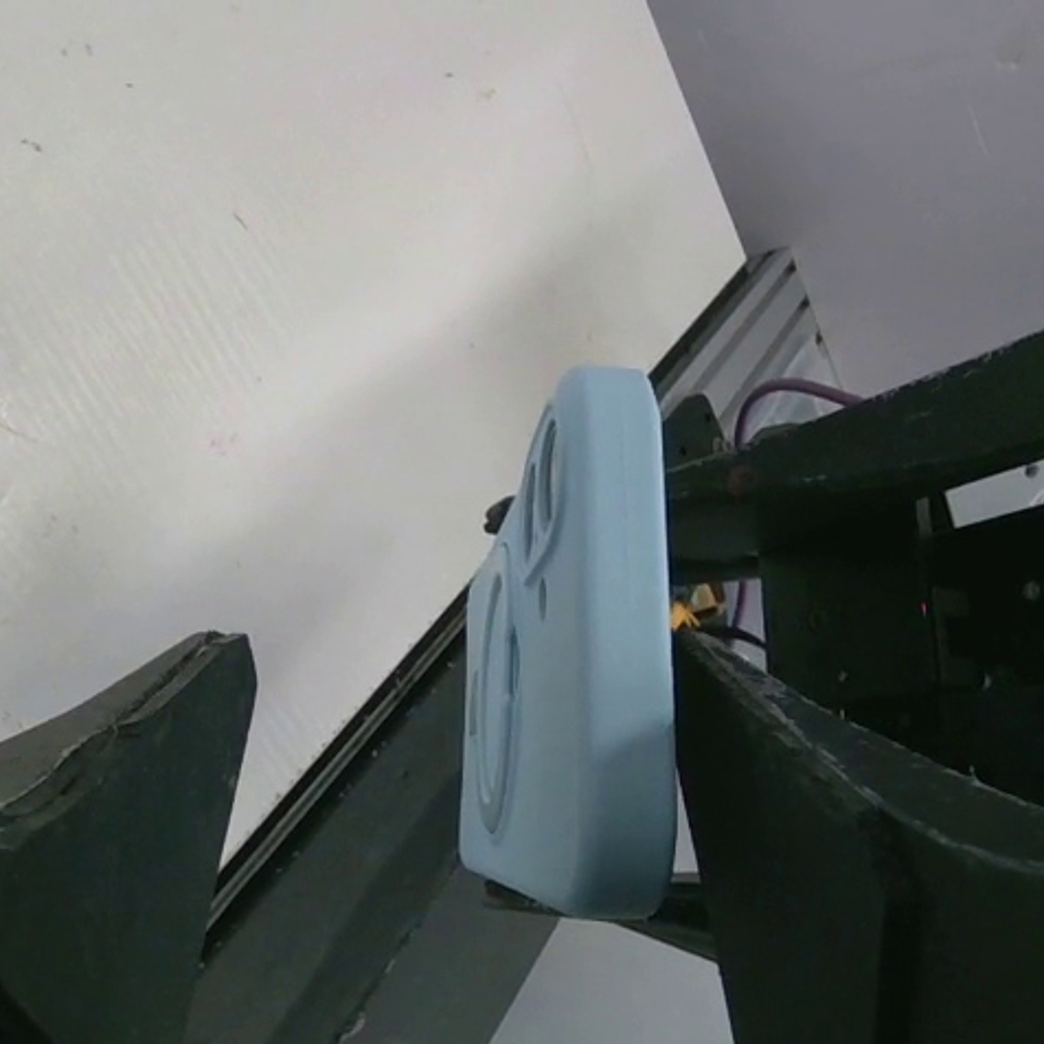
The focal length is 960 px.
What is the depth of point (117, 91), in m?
0.307
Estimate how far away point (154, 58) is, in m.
0.319
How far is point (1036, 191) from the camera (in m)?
0.601
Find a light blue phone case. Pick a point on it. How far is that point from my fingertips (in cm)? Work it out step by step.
Where the fingertips would meet: pixel (454, 651), depth ≈ 14.9 cm
Light blue phone case: pixel (577, 661), depth ≈ 11.5 cm
Ahead = object depth - fingertip depth = 11.5 - 14.9 = -3.4 cm
Right of the fingertips ≈ 1.5 cm
Down from the fingertips ≈ -0.3 cm
Distance = √(ahead² + right² + down²) = √((-3.4)² + 1.5² + (-0.3)²) = 3.7 cm
